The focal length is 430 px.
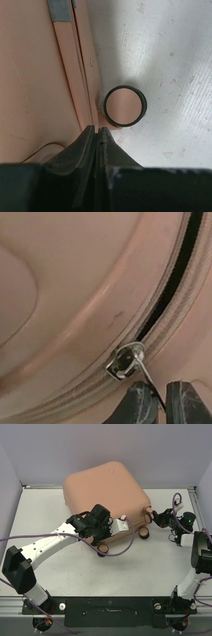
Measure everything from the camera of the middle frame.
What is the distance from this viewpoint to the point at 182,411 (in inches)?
4.13

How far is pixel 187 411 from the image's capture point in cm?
10.7

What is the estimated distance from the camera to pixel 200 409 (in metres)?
0.11

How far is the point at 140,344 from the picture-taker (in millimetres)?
166
